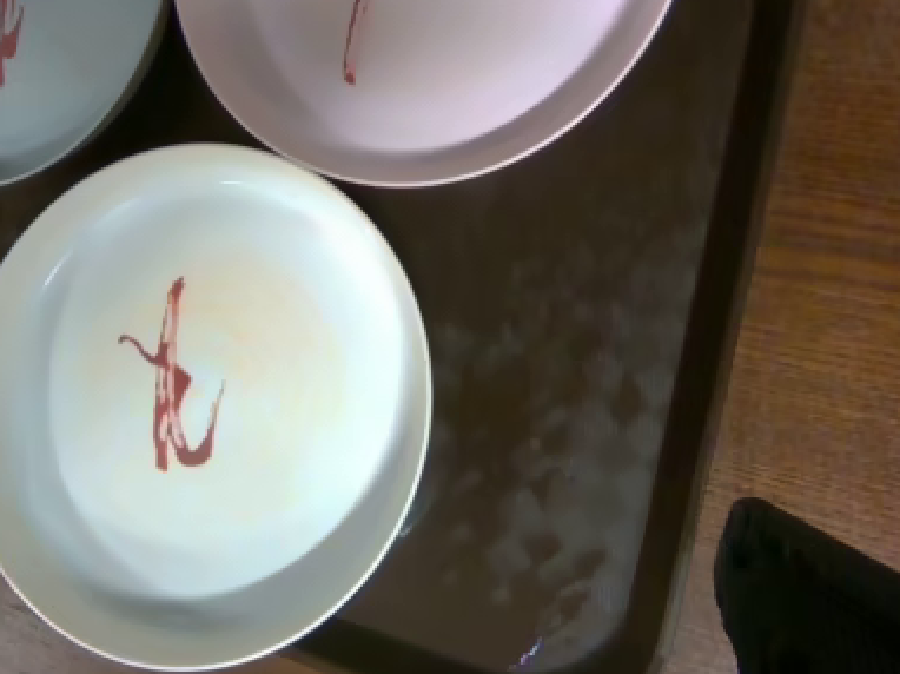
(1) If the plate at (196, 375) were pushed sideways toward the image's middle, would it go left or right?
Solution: right
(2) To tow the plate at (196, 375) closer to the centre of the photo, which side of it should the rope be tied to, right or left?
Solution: right
